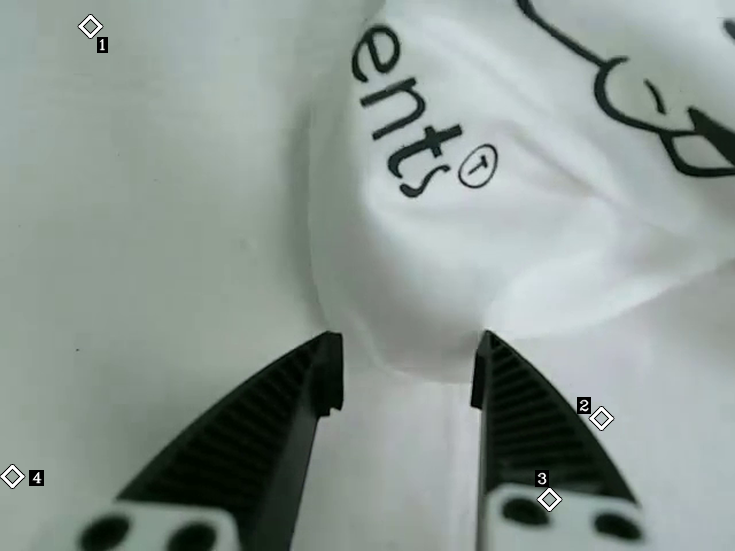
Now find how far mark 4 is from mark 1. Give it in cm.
About 19.7 centimeters.
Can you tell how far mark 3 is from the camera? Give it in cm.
About 7.8 centimeters.
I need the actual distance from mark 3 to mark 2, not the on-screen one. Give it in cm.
About 10.7 centimeters.
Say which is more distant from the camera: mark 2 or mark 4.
Mark 4.
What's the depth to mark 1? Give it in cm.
About 19.7 centimeters.
